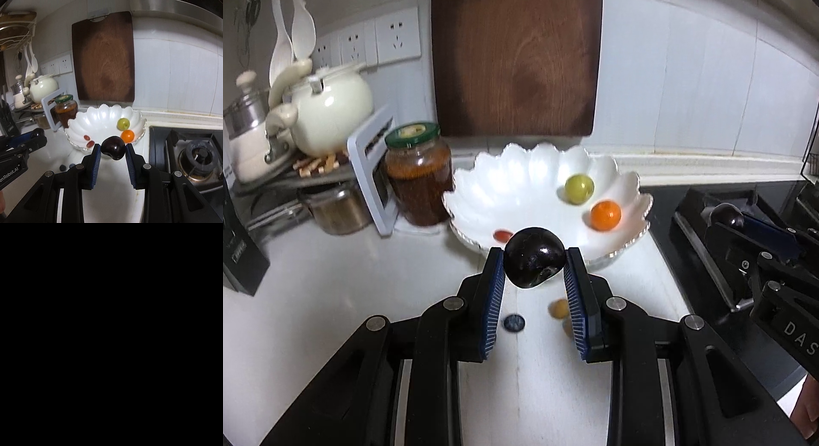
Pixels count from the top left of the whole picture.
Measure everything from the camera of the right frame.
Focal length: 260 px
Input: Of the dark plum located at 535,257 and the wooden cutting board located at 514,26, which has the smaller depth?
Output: dark plum
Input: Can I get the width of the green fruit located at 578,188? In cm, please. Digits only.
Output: 4.8
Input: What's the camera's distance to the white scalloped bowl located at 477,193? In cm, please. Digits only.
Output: 40.7
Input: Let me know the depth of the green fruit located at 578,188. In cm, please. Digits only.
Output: 40.3
